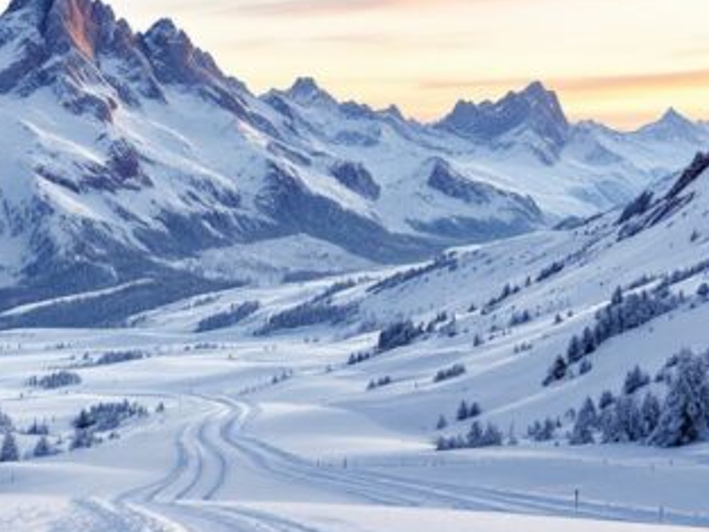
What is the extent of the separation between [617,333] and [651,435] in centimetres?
2968

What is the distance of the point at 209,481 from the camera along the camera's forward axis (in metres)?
52.5

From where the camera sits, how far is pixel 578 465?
46707 millimetres

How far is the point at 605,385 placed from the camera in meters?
68.8

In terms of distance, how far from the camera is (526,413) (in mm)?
69296

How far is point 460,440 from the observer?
62726mm

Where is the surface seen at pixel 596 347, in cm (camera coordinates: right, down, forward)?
(1794, 627, 7908)

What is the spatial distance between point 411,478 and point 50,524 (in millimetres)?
24695

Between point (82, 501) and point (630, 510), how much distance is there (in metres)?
19.5

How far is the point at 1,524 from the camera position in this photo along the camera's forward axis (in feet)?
85.7

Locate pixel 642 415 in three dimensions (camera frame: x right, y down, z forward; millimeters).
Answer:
(13939, 7468, 52006)

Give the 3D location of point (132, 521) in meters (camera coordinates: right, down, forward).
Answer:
(-6.37, 7.35, 27.71)

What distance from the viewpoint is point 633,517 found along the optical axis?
34848 mm

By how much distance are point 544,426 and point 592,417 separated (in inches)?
181

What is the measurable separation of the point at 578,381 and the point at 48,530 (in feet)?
177

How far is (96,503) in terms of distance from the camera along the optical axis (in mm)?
34732

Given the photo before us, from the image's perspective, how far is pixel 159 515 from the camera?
31286 mm

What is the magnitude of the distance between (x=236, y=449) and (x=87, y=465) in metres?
10.5
